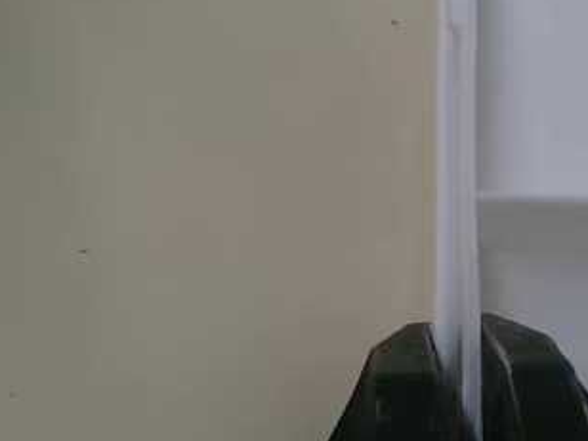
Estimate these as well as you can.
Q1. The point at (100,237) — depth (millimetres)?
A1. 127 mm

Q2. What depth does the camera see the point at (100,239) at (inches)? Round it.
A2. 5 in

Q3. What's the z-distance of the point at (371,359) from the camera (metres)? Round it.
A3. 0.08 m

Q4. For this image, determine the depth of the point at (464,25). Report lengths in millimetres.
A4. 129 mm

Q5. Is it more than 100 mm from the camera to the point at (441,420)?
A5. No

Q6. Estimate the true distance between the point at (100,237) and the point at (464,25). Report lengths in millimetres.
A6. 71 mm

